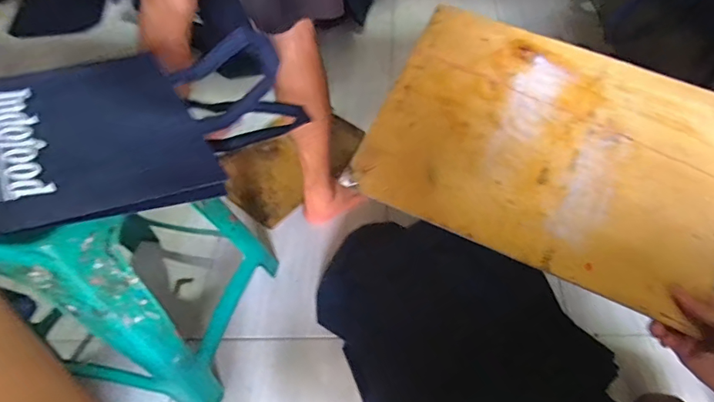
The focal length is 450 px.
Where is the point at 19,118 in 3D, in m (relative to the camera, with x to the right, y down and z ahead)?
(-0.413, -0.102, 0.635)

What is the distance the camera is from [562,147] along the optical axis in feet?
1.558

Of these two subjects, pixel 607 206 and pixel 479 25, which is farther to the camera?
pixel 479 25

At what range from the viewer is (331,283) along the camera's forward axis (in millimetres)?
969

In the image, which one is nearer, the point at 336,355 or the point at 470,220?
the point at 470,220

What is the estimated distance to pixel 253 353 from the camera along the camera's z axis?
964 millimetres

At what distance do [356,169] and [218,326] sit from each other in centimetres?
55.0

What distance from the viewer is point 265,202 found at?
3.947 ft

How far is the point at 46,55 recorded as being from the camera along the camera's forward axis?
164.1 cm

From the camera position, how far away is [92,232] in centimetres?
60.9

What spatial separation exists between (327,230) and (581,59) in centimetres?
69.2

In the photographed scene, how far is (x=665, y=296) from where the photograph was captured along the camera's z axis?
40.8cm

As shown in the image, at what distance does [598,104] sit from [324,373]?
0.702 meters

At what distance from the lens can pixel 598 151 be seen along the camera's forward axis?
0.467 m

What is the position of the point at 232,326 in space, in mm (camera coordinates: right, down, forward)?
(-258, 269, 1006)

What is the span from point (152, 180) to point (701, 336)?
2.071 feet

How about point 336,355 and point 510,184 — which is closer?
point 510,184

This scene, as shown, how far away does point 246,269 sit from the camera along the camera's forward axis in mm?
956

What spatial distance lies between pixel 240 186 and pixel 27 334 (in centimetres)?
84.0

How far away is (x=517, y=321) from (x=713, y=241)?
1.209 ft

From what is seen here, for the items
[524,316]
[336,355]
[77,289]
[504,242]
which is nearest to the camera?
[504,242]

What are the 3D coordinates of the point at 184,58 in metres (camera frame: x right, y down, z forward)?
(-0.337, -0.285, 0.974)

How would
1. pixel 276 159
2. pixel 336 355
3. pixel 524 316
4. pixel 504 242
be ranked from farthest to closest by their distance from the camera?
1. pixel 276 159
2. pixel 336 355
3. pixel 524 316
4. pixel 504 242
